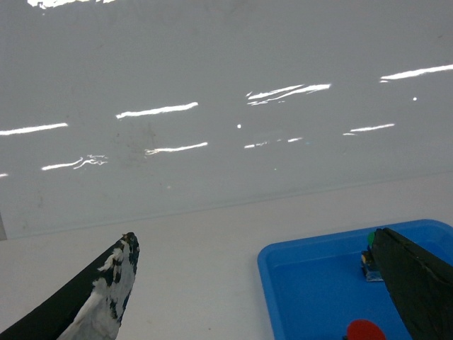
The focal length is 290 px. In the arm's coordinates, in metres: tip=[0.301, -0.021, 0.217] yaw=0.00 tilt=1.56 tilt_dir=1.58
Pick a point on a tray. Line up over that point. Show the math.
Tray: at (267, 264)
Spot straight below the gripper: below the picture
Error right in the picture ≈ 0.015 m
Error up in the picture ≈ 0.237 m
Picture right, in the arm's axes = (cos(yaw), sin(yaw)) = (cos(0.00), sin(0.00)) = (1.000, 0.000)
Picture up, in the arm's axes = (-sin(yaw), cos(yaw)) = (0.000, 1.000)
Move = error right · picture right + error up · picture up = 0.015 · (1.000, 0.000) + 0.237 · (0.000, 1.000) = (0.015, 0.237) m
Target = tip + move = (0.301, -0.021) + (0.015, 0.237) = (0.316, 0.216) m
Distance to move = √(0.015² + 0.237²) = 0.237 m
Already lined up (within 0.02 m)? 0.237 ≥ 0.02, so no
